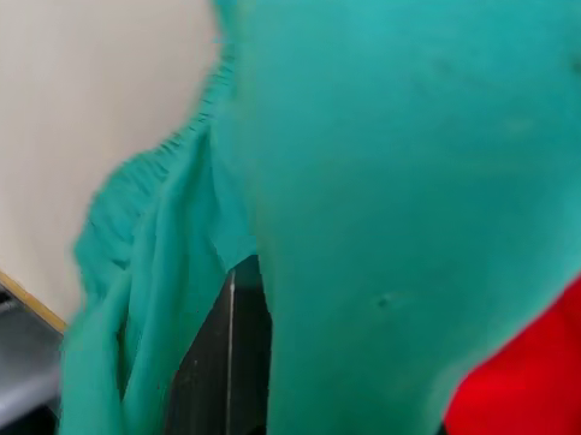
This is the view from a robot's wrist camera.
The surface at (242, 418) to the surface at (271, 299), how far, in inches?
About 0.7 in.
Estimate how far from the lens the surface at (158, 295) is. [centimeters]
It's roughly 10.6 cm from the lens.
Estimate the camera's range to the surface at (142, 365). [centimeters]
That's 9.8 cm.
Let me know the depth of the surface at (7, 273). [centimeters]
Its depth is about 23.8 cm.
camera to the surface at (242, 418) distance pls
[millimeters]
Maybe 61 mm.
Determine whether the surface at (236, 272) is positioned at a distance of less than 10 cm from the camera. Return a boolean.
True
